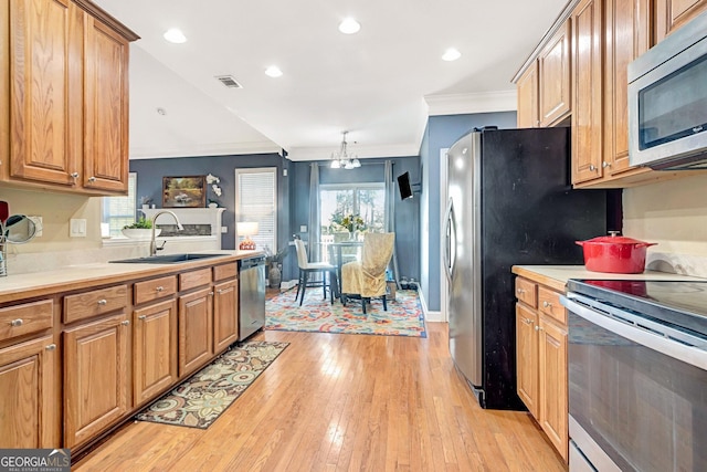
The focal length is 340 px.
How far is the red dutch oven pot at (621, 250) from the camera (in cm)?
166.8
